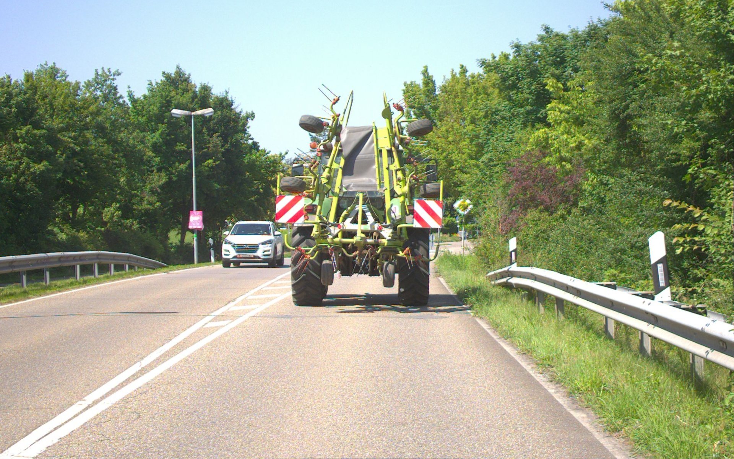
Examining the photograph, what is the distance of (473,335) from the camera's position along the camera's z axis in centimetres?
1644

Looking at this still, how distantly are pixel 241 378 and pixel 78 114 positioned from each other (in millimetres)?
45708

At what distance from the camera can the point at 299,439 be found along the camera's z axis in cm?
844

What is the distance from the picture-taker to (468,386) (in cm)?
1126

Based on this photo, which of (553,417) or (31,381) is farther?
(31,381)

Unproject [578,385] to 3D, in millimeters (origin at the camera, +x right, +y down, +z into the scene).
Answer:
(1775, 1324, 10879)

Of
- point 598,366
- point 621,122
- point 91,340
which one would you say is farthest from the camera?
point 621,122

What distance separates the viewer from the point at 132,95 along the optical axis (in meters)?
62.5

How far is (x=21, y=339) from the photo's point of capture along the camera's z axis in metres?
15.4

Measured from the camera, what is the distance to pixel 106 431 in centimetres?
884

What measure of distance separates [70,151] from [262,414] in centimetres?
4197

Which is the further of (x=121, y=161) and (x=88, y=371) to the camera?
(x=121, y=161)

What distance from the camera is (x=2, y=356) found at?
13.6m

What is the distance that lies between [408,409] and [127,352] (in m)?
5.03

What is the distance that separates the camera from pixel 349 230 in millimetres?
19758

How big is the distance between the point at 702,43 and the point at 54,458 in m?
11.5

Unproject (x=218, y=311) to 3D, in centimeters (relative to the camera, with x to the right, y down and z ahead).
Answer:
(-229, 136, 2053)

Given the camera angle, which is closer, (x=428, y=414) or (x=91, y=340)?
(x=428, y=414)

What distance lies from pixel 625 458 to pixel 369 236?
14.0m

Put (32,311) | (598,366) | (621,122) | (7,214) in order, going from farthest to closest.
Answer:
1. (7,214)
2. (32,311)
3. (621,122)
4. (598,366)

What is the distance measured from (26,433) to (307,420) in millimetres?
1952

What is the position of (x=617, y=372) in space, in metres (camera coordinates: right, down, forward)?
(2.09, 1.21, 10.84)

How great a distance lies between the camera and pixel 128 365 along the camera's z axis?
1271cm
